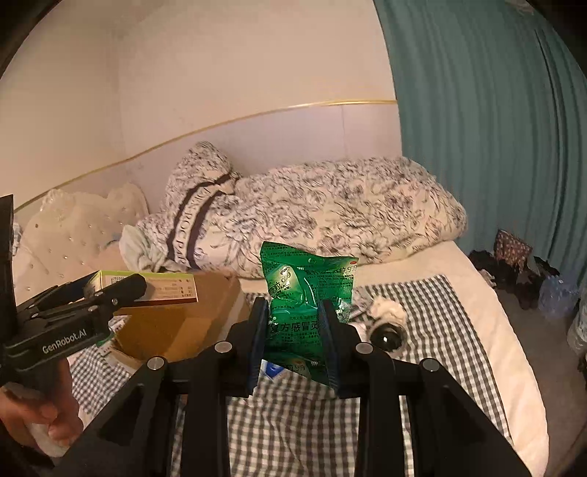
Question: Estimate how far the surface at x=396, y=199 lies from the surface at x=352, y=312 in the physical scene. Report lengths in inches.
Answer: It's about 17.8 in.

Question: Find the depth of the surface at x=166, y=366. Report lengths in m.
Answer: Approximately 0.061 m.

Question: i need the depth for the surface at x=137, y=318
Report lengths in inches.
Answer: The surface at x=137, y=318 sits about 16.2 in away.

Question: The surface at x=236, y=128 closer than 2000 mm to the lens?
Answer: Yes

